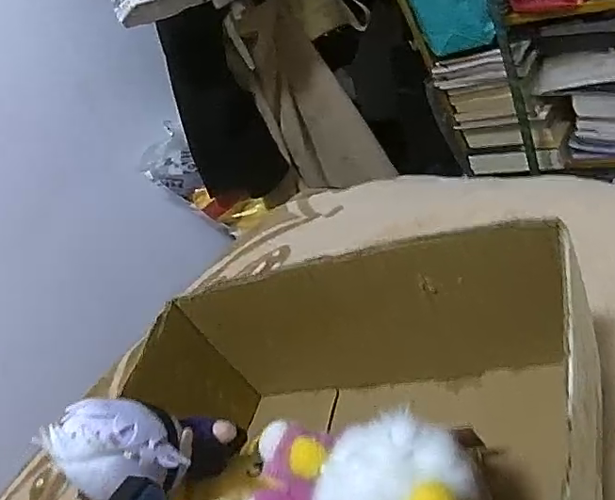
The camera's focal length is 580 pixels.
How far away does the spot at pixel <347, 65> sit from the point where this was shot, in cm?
122.5 cm
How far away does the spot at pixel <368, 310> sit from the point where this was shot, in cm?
32.2 cm
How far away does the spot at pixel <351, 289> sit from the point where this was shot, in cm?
31.6 cm
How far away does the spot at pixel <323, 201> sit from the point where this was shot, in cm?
69.0 cm
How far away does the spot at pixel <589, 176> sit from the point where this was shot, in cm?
107.7 cm
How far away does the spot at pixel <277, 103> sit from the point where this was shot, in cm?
122.0 cm
